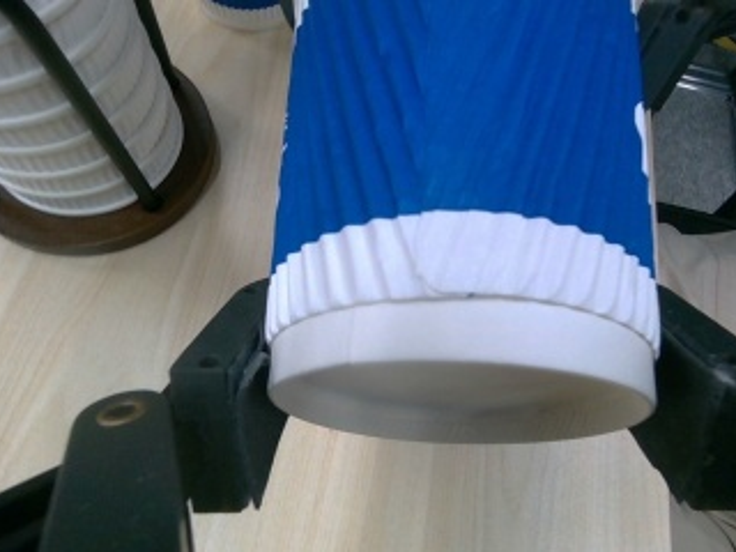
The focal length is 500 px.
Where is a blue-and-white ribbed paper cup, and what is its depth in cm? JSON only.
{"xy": [463, 330], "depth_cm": 5.7}
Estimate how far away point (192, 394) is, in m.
0.067
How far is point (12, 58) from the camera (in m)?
0.132
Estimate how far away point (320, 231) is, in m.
0.066
